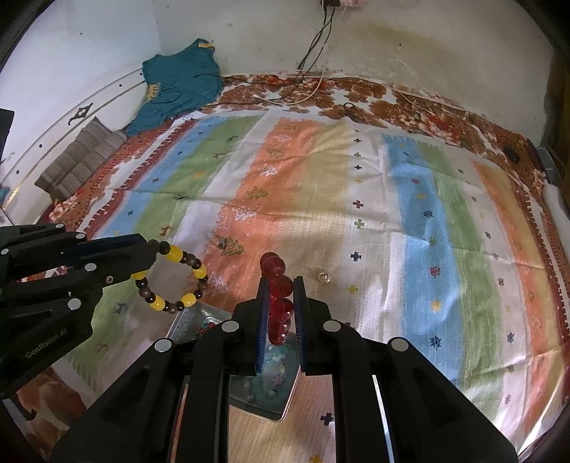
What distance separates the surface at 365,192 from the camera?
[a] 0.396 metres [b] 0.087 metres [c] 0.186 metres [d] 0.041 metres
a
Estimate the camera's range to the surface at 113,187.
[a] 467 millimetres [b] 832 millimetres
a
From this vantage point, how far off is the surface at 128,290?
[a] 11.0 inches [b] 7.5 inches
a
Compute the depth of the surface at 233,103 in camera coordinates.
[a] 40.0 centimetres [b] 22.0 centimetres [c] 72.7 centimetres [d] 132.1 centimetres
c
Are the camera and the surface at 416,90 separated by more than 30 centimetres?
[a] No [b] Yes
b
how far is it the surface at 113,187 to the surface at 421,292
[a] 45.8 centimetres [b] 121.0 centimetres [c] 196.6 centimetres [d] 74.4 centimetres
d
